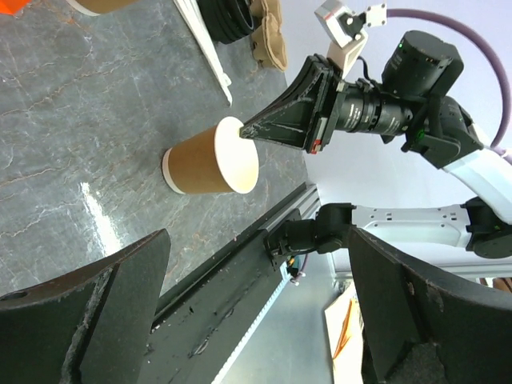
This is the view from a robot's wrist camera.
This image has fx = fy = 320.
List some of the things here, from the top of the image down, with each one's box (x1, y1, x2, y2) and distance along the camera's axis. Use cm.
1. black round container: [198, 0, 255, 44], 49.4 cm
2. white plastic utensil: [174, 0, 233, 106], 51.1 cm
3. brown paper cup: [162, 117, 259, 194], 32.4 cm

